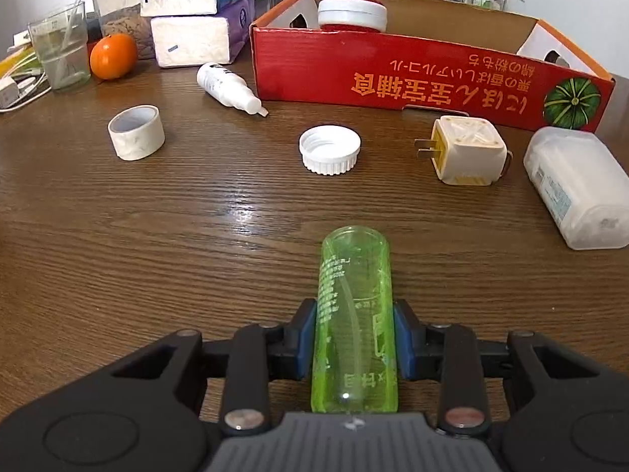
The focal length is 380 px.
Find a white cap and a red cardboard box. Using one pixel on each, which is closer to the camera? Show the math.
White cap: pixel (328, 149), depth ≈ 25.5 cm
Red cardboard box: pixel (465, 59), depth ≈ 28.1 cm
Compare the depths: 25.5 < 28.1
Closer: white cap
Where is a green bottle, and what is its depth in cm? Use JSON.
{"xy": [353, 350], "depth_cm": 12.2}
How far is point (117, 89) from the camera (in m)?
0.359
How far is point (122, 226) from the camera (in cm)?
20.7
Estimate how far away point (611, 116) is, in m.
0.388
